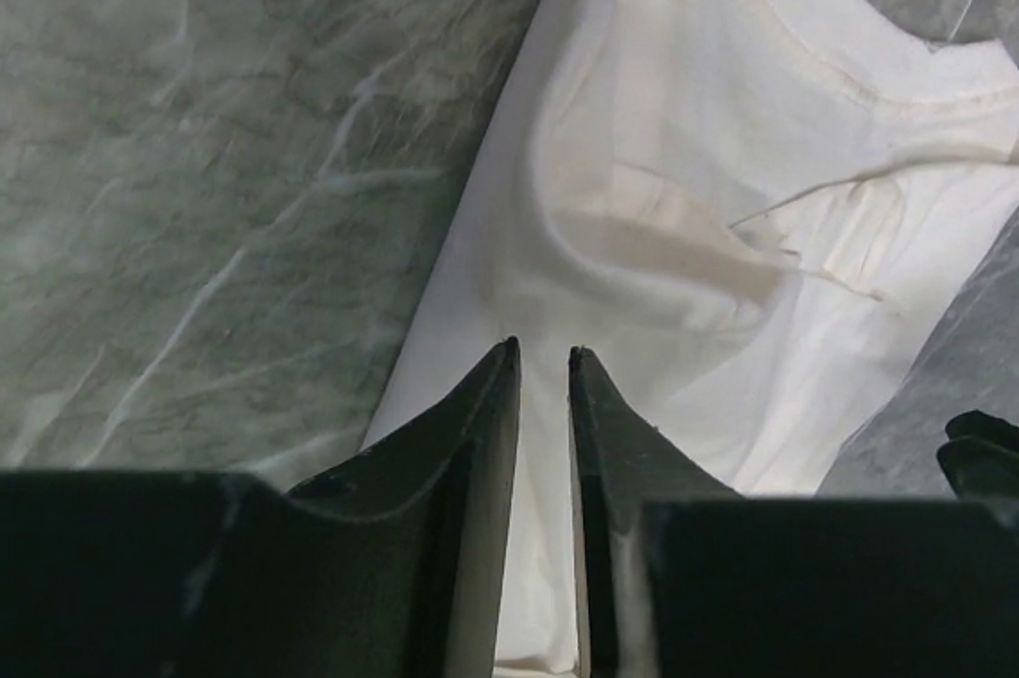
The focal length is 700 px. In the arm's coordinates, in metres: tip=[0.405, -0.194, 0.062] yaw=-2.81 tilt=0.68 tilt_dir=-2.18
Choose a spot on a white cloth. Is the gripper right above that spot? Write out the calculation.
White cloth: pixel (740, 187)
Spot straight below the gripper: (462, 280)
Offset right in the picture ≈ 0.095 m
Offset up in the picture ≈ 0.006 m
Picture right, in the arm's axes = (cos(yaw), sin(yaw)) = (cos(-2.81), sin(-2.81)) = (-0.946, -0.326)
Picture up, in the arm's axes = (-sin(yaw), cos(yaw)) = (0.326, -0.946)
Move = offset right * picture right + offset up * picture up = 0.095 * (-0.946, -0.326) + 0.006 * (0.326, -0.946) = (-0.088, -0.037) m
New position = tip + move = (0.405, -0.194) + (-0.088, -0.037) = (0.317, -0.231) m
Distance to move = sqrt((-0.088)^2 + (-0.037)^2) = 0.095 m
Lined up (within 0.02 m)? 0.095 >= 0.02, so no
